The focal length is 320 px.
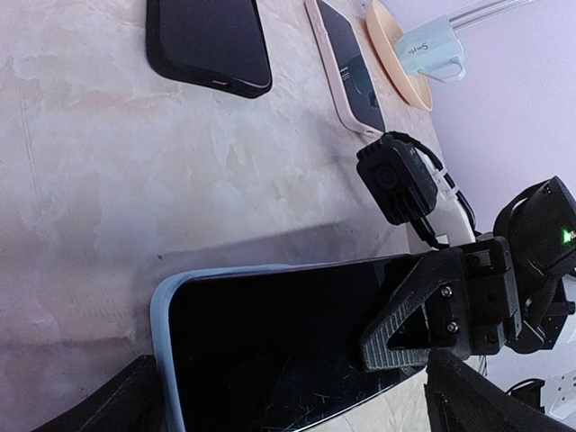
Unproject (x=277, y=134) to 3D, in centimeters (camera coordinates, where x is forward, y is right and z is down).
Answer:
(18.3, -0.7, -4.8)

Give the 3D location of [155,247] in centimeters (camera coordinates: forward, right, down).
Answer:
(11.1, -5.0, 1.2)

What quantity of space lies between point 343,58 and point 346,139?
0.270ft

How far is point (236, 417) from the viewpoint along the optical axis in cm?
9.8

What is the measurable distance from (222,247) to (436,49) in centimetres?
46.7

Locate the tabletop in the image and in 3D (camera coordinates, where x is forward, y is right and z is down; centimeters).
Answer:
(136, 162), at (11.2, -5.9, -2.1)

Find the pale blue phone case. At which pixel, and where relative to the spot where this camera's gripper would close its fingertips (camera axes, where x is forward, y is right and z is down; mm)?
(163,307), offset (2, -43, -21)

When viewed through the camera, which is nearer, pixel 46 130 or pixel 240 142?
pixel 46 130

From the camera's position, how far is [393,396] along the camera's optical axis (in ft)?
0.733

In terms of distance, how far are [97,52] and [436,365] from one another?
0.567 ft

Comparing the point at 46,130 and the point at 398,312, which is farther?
the point at 398,312

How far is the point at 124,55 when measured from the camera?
114 mm

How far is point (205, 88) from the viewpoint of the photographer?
0.482 ft

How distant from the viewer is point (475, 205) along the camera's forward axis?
0.599m

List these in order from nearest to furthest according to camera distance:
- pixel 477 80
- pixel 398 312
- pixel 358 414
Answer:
pixel 398 312, pixel 358 414, pixel 477 80

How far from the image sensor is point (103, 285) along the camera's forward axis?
0.092m

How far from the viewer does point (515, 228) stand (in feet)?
0.642

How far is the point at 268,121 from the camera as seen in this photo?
0.179 meters

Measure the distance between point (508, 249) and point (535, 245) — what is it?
42 mm
